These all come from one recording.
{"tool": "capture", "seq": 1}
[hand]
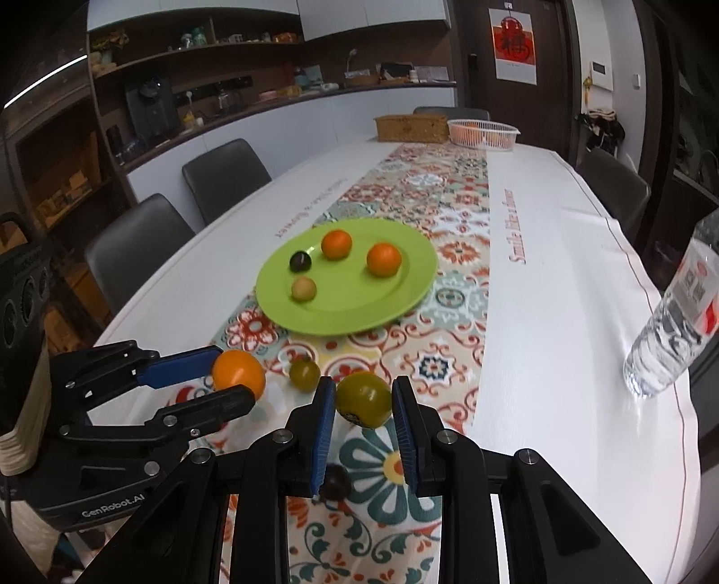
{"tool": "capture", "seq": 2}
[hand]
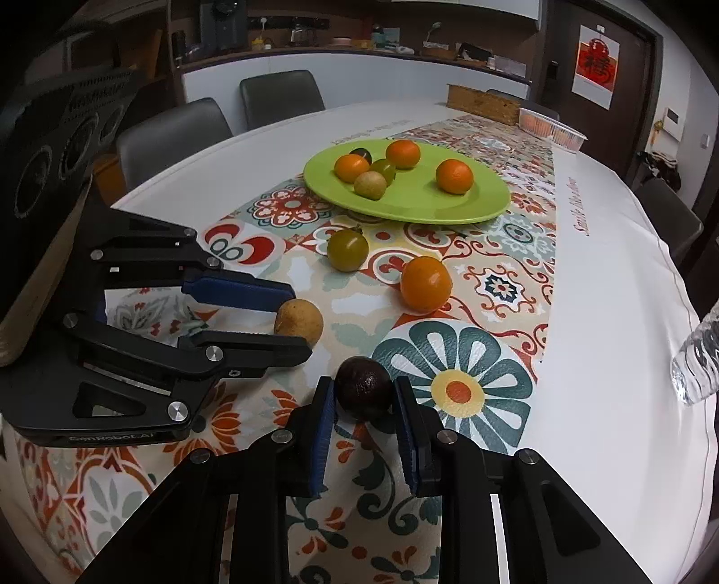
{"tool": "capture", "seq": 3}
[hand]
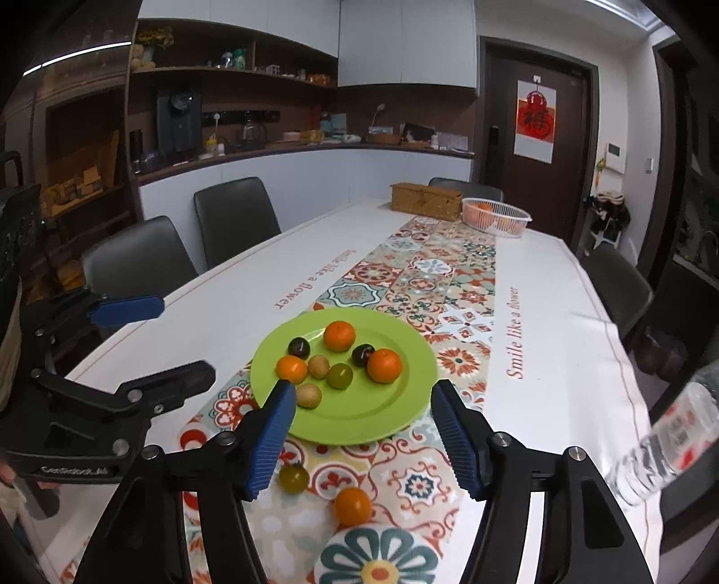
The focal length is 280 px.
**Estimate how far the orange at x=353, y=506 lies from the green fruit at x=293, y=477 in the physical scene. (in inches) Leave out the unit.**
2.2

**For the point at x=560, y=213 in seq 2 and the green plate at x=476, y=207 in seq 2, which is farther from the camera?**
point at x=560, y=213 in seq 2

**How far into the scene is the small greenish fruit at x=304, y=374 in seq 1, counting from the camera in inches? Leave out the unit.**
8.7

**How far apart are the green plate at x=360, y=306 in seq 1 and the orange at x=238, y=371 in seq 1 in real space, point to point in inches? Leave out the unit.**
6.8

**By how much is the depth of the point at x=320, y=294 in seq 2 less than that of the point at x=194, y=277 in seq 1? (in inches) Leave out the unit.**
9.2

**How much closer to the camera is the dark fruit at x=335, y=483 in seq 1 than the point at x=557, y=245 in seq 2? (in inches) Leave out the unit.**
2.7

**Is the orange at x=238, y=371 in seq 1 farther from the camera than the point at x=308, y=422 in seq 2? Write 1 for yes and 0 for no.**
1

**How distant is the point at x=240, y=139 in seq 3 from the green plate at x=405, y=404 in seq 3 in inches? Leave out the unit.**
69.8

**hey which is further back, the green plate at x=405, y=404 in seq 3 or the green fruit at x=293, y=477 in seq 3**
green plate

